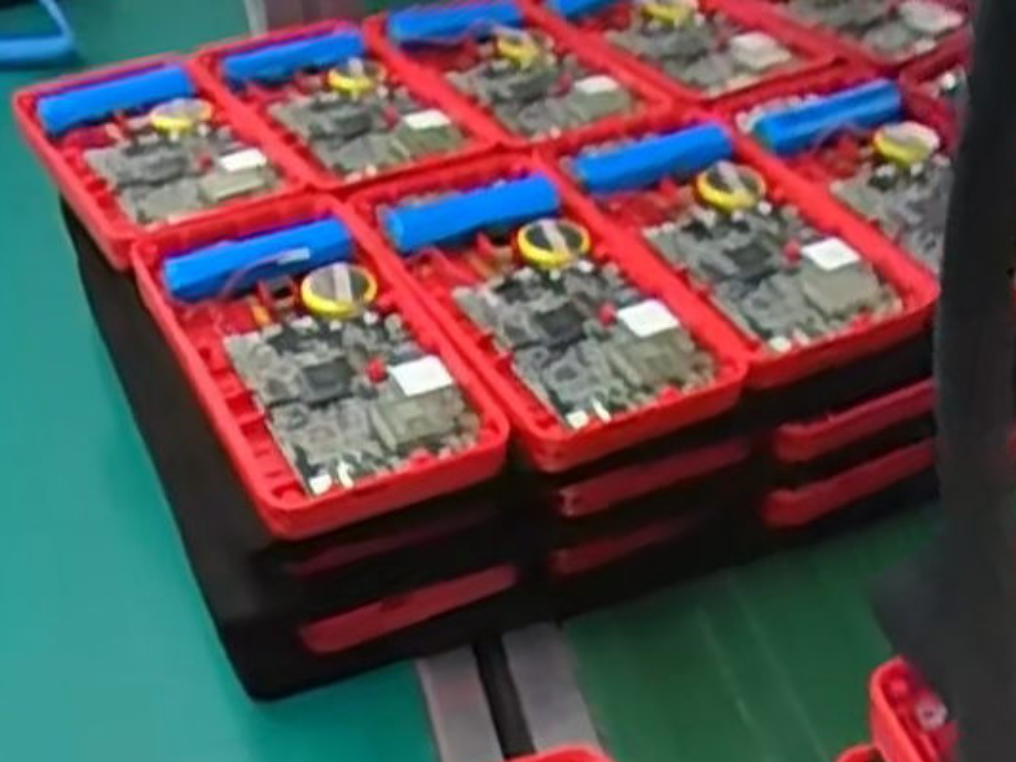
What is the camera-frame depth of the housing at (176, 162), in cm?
46.1
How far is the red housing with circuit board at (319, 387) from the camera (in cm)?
38.2
